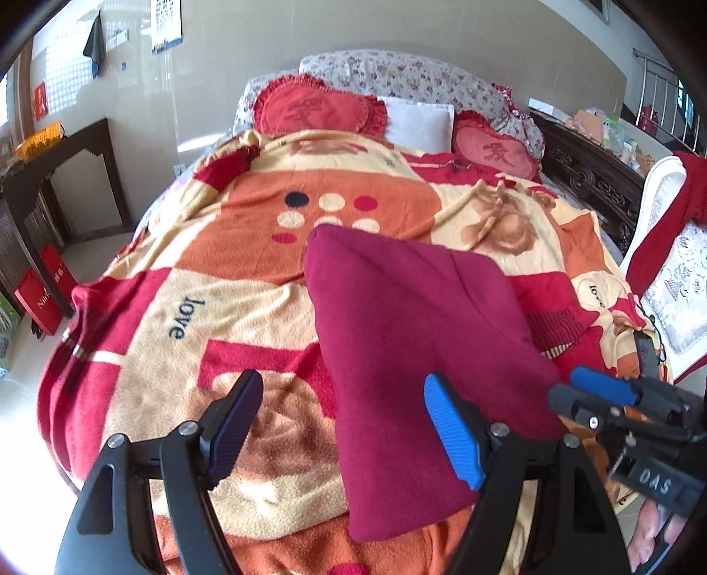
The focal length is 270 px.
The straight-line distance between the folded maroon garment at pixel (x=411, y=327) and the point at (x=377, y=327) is 2.7 cm.
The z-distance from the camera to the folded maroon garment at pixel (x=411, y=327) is 19.7 cm.
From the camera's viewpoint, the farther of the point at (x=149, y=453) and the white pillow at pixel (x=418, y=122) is the white pillow at pixel (x=418, y=122).
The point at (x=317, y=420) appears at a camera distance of 20.7 cm.
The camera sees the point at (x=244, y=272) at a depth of 29.9 cm.
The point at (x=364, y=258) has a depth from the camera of 23.5 cm.
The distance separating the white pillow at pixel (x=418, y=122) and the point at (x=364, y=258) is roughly 79.7 cm.
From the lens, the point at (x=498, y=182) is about 45.2 cm away.
